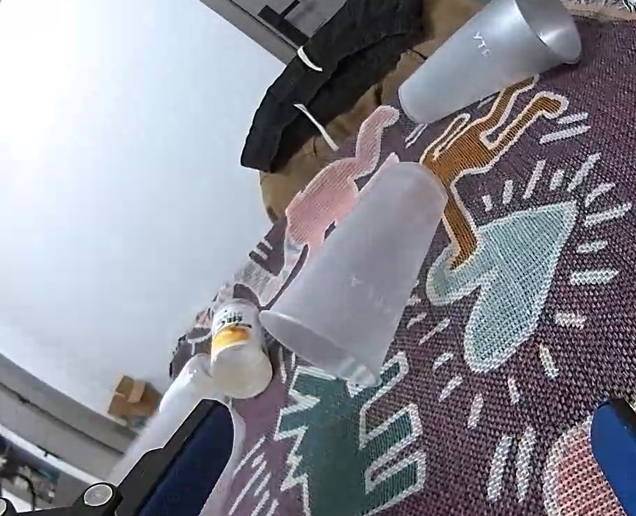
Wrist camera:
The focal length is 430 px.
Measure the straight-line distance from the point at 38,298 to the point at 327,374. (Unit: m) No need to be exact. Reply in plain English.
The estimated distance from the point at 327,374 to the point at 38,298 is 2.61 m.
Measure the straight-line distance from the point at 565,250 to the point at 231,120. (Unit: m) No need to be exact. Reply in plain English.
The estimated distance from the point at 231,120 to the point at 565,250 is 1.76 m.
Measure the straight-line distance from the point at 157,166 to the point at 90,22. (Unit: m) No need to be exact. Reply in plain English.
The estimated distance from the point at 90,22 to the point at 157,166 is 0.77 m.
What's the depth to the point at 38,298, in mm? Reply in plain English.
The range from the camera to the point at 38,298 is 2261 mm.
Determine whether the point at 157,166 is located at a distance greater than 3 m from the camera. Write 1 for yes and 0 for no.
0
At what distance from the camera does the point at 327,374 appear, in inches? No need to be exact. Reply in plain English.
The point at 327,374 sits 13 in from the camera.
